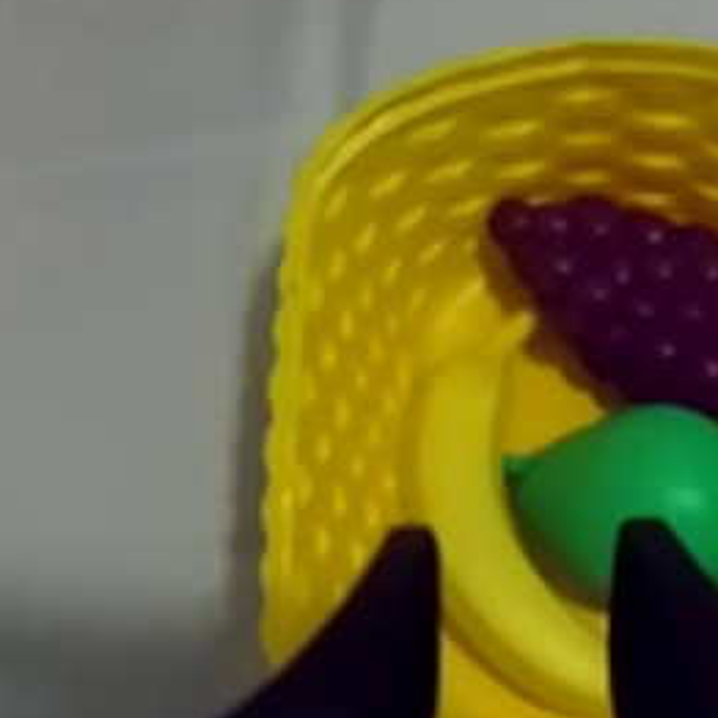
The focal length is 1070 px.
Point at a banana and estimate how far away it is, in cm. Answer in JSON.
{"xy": [515, 628], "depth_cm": 33.3}
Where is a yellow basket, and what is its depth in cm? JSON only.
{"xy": [683, 127], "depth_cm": 34.3}
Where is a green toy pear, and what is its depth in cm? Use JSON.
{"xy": [650, 466], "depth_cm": 33.1}
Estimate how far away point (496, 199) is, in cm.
36.9
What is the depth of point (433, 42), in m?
0.46
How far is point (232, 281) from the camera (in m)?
0.43
